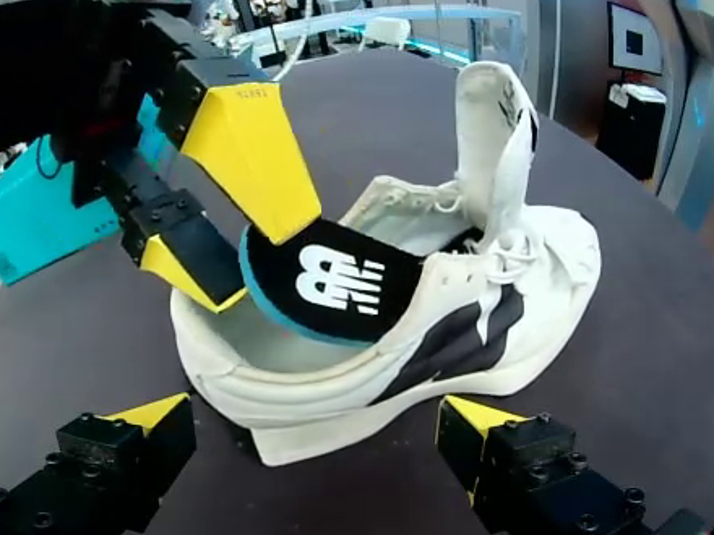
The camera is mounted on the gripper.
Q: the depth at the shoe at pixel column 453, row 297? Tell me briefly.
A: I'd estimate 139 millimeters.
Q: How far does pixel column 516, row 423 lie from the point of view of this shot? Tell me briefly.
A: Around 74 millimeters.
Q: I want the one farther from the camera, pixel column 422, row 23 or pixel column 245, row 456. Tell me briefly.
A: Pixel column 422, row 23, I'd say.
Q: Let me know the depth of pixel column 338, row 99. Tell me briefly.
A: Pixel column 338, row 99 sits about 584 millimeters away.
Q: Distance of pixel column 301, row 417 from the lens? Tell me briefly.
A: Roughly 143 millimeters.
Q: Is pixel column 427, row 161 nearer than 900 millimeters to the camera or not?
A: Yes.
